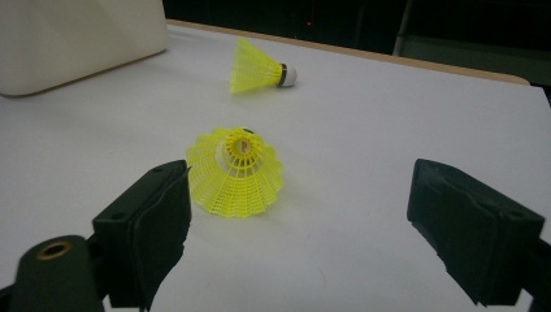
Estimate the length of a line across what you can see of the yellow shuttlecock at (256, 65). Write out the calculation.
True span: about 6.4 cm
Opposite edges: (233, 65), (286, 65)
Span in the image = 286 - 233 = 53 px
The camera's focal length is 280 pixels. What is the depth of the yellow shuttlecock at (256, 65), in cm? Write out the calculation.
Distance from the camera = focal length * true span / span in the image = 280 * 6.4 / 53 = 33.8 cm
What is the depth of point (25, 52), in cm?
31.3
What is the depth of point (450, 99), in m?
0.332
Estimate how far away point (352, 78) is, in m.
0.381
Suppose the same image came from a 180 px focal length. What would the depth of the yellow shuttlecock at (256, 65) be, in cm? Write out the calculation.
Distance from the camera = focal length * true span / span in the image = 180 * 6.4 / 53 = 21.7 cm
